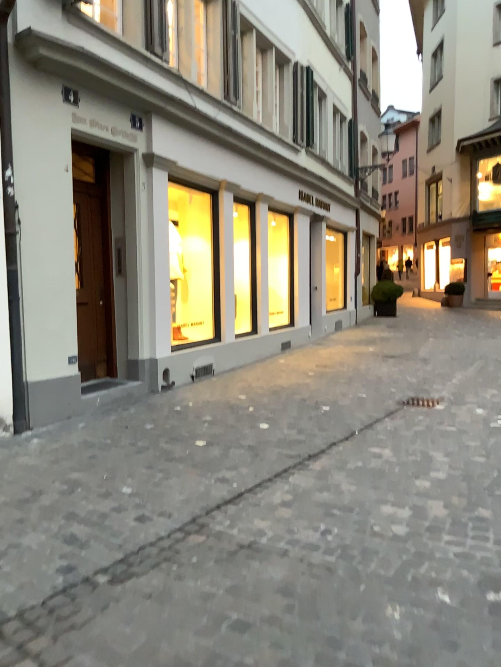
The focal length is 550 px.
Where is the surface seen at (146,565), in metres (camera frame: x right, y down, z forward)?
(-0.49, 1.13, 2.61)

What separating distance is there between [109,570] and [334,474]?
1706 millimetres

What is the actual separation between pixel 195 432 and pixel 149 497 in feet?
4.61

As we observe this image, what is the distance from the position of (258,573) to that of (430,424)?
287cm

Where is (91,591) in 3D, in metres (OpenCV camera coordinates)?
(-0.69, 1.15, 2.39)

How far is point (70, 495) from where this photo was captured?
11.3 ft

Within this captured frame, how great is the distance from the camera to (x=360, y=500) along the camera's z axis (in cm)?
328

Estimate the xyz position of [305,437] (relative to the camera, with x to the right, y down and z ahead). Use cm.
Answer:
(47, 94, 465)

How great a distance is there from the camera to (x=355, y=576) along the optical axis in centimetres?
243

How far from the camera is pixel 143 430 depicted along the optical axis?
4832mm

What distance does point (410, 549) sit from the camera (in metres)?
2.65

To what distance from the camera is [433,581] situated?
237 cm

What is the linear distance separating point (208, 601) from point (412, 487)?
1.67 meters

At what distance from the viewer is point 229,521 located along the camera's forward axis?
3057 mm

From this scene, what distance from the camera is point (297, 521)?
302 cm

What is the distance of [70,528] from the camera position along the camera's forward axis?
117 inches
